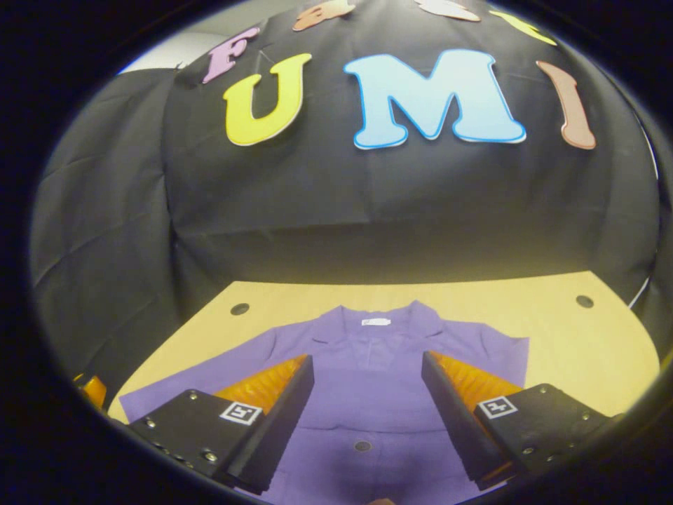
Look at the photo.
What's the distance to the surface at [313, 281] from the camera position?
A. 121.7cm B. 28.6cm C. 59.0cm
C. 59.0cm

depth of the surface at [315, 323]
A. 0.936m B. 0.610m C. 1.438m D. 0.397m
D. 0.397m

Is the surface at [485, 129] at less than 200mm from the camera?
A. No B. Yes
A. No

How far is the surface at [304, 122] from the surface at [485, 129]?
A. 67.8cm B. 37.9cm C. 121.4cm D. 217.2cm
B. 37.9cm

